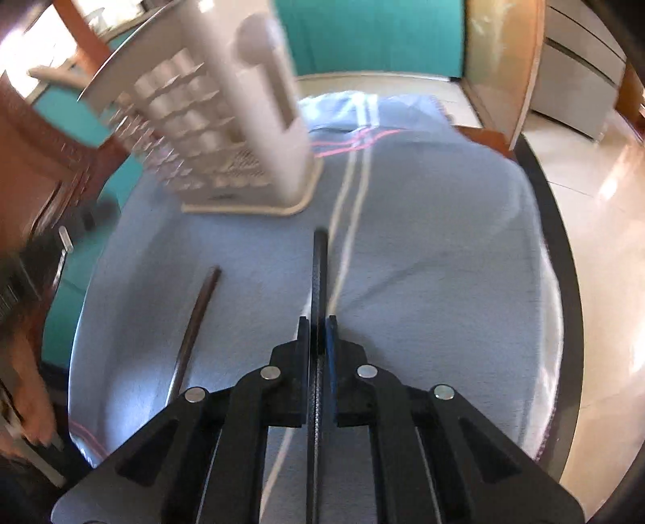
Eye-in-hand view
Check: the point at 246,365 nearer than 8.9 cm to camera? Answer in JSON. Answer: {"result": false}
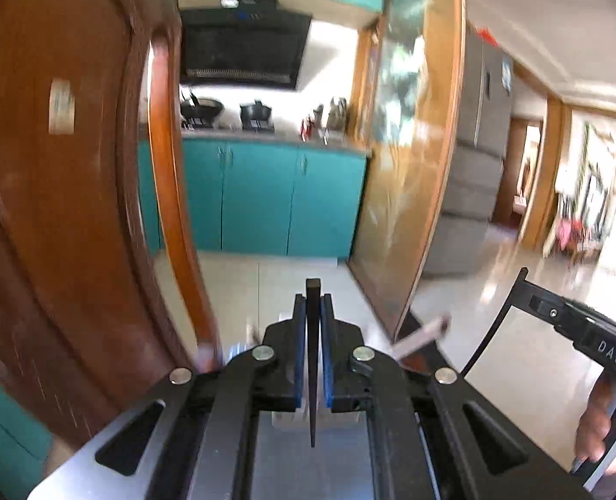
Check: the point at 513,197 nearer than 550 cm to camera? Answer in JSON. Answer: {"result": true}
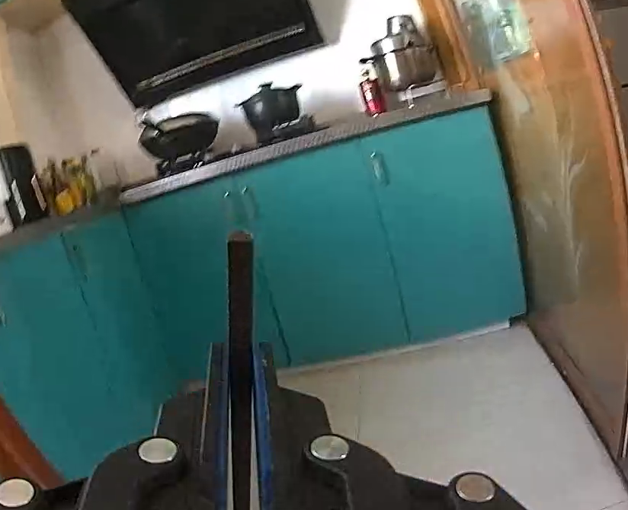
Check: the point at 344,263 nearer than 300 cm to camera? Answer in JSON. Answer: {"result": true}
